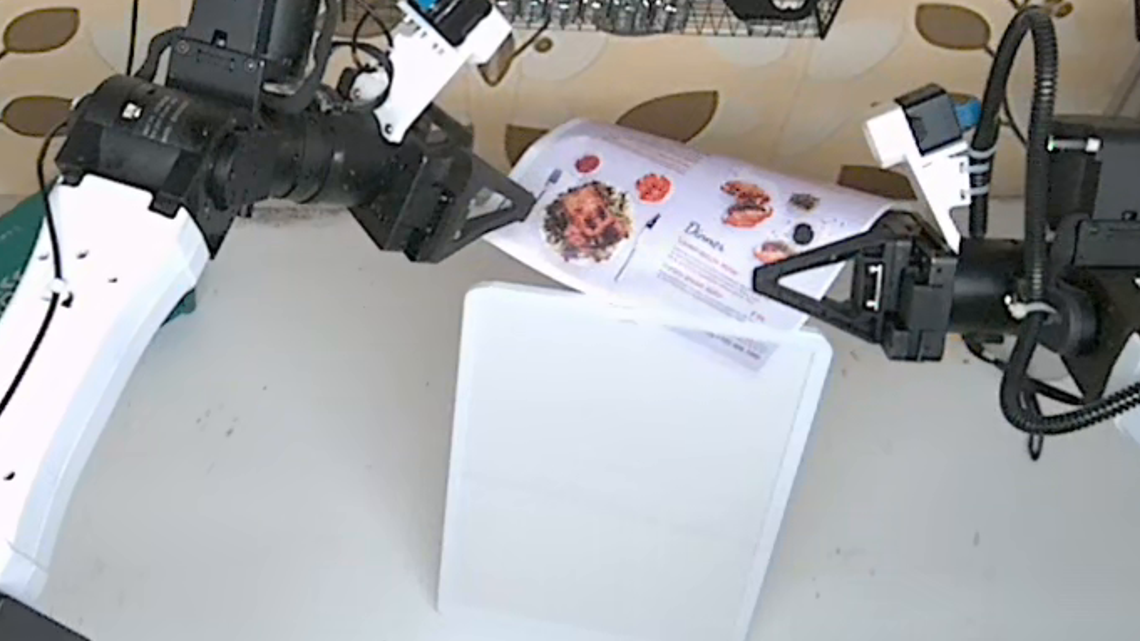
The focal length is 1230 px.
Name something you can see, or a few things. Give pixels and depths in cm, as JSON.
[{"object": "white narrow menu rack", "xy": [566, 425], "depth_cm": 78.1}]
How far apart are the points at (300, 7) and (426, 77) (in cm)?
8.2
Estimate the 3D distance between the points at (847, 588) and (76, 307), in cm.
71.0
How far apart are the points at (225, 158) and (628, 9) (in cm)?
44.5
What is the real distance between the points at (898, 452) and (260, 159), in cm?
69.3
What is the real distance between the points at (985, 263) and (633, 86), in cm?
51.5
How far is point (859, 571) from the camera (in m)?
0.976
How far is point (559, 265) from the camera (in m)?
0.769
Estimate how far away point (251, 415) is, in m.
1.074
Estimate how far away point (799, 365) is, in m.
0.759
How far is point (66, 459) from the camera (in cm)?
49.7
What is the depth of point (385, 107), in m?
0.670
